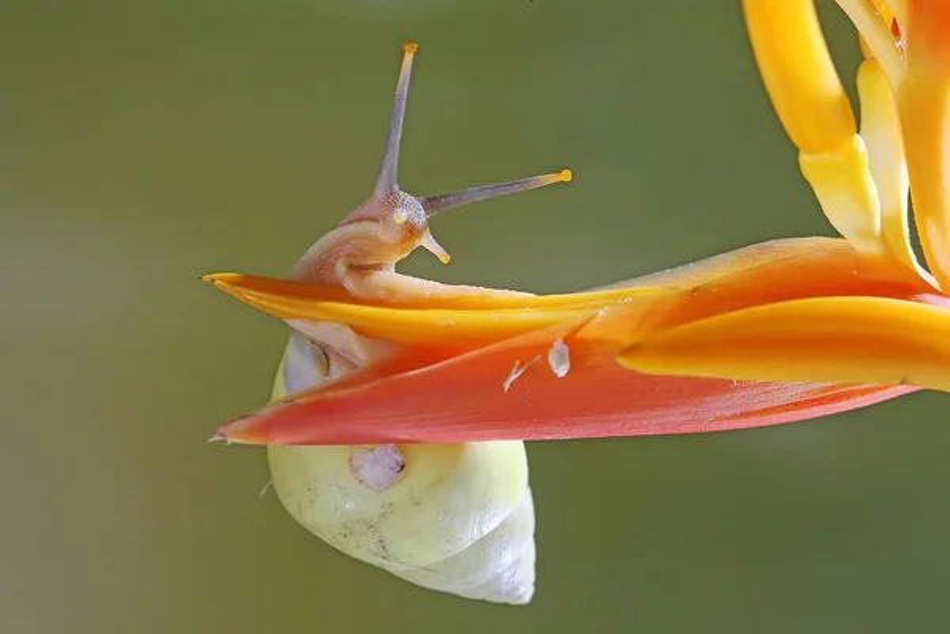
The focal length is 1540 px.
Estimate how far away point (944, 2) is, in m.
0.090
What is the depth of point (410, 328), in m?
0.104
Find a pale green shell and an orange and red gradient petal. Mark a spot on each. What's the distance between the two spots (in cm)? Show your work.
Pale green shell: at (420, 512), depth ≈ 12.3 cm
Orange and red gradient petal: at (592, 365), depth ≈ 9.9 cm
Gap across the image ≈ 1.7 cm
Depth gap = 12.3 - 9.9 = 2.4 cm
Straight-line distance = sqrt(gap across the image^2 + depth gap^2) = sqrt(1.7^2 + 2.4^2) = 2.9 cm
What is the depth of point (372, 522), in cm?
12.5
